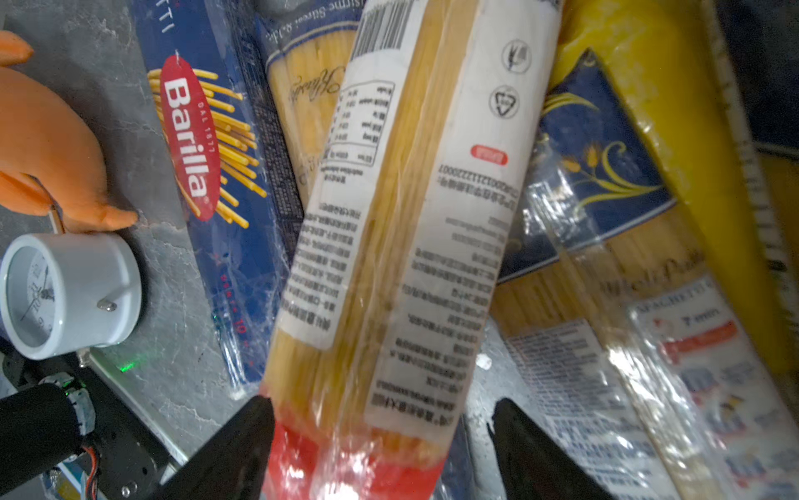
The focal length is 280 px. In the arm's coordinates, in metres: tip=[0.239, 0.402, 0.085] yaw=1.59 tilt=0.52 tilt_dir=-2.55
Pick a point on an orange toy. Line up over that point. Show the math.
Orange toy: pixel (51, 151)
Spot straight below the gripper: (382, 404)
Offset right in the image ~ -0.244 m
Offset up in the image ~ 0.111 m
Image right, in the arm's axes = (cos(yaw), sin(yaw)) = (cos(1.59), sin(1.59)) = (-0.019, 1.000)
Image up, in the arm's axes = (-sin(yaw), cos(yaw)) = (-1.000, -0.019)
Move = offset right * image right + offset up * image up = -0.244 * (-0.019, 1.000) + 0.111 * (-1.000, -0.019) = (-0.106, -0.246) m
Goal = tip + move = (0.239, 0.402) + (-0.106, -0.246) = (0.133, 0.156) m
Distance to move = sqrt((-0.106)**2 + (-0.246)**2) = 0.268 m
Already lined up (within 0.02 m)? 0.268 >= 0.02, so no
